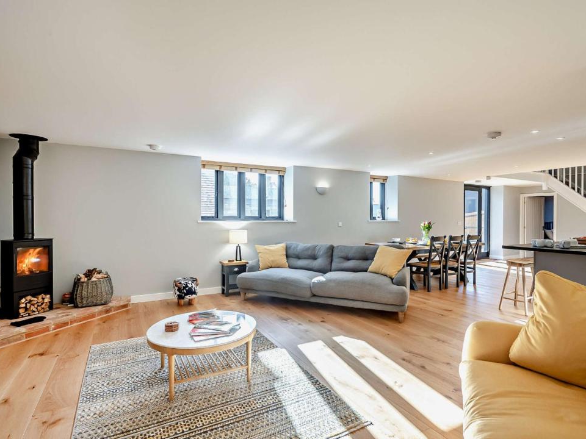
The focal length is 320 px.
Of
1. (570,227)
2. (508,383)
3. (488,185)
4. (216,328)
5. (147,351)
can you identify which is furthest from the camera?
(488,185)

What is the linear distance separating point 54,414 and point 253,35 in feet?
8.91

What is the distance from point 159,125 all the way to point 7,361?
266 cm

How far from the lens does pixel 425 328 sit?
3.63 m

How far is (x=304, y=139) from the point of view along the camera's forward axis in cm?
423

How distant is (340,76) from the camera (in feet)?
7.75

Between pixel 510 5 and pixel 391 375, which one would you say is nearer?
pixel 510 5

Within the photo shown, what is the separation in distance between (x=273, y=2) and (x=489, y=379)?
2.15 meters

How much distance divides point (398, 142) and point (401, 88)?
1958 millimetres

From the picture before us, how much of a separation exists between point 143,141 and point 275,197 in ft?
9.08

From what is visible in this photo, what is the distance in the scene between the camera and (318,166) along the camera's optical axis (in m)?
6.42

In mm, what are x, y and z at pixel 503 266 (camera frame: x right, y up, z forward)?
(5493, -1229, 8271)

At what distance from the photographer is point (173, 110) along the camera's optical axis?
312 centimetres

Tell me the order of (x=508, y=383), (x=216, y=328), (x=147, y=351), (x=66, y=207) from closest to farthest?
(x=508, y=383), (x=216, y=328), (x=147, y=351), (x=66, y=207)

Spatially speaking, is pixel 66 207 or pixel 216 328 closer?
pixel 216 328

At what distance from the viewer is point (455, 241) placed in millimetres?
6015

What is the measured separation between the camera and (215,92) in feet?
8.83

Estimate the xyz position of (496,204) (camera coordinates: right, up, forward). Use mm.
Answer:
(6271, 462, 9785)

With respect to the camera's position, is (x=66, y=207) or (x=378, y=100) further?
(x=66, y=207)

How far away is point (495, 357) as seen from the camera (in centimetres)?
183

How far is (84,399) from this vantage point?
89.9 inches

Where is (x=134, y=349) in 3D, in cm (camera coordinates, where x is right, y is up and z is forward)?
(-154, -127, 313)

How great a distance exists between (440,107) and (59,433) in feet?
12.5
